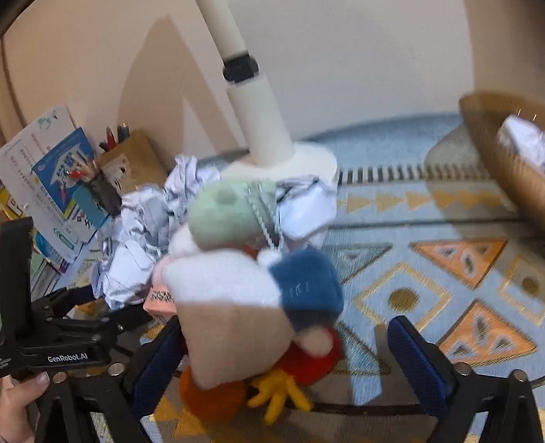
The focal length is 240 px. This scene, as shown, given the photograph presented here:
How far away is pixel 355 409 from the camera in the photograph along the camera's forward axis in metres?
0.083

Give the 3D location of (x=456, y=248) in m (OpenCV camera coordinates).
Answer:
(0.130, 0.016, 0.128)

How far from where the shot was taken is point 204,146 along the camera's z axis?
1.139 feet

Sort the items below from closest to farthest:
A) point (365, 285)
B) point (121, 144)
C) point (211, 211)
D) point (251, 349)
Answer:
point (251, 349) < point (211, 211) < point (365, 285) < point (121, 144)

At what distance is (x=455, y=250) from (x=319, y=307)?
11.7cm

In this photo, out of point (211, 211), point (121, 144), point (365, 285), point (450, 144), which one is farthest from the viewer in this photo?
point (121, 144)

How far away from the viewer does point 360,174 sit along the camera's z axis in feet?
0.755

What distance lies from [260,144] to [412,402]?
10.29 inches

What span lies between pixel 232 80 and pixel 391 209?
19.9cm

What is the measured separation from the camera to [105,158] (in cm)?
29.9

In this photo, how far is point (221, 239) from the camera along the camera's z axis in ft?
0.361

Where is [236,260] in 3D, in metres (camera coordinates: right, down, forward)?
(-0.015, 0.016, 0.093)

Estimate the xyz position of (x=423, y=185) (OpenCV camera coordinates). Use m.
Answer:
(0.140, -0.036, 0.187)

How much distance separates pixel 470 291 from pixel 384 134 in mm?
229

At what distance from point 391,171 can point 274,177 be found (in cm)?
12.3

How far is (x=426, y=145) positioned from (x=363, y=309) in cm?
22.5

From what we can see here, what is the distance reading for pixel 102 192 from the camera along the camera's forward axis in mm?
360

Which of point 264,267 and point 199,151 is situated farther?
point 199,151

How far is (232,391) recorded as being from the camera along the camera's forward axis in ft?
0.309

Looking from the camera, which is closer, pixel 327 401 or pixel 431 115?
pixel 327 401

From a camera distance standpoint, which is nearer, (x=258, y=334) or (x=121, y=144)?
(x=258, y=334)

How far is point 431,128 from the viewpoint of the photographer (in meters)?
0.233

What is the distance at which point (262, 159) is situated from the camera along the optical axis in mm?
264
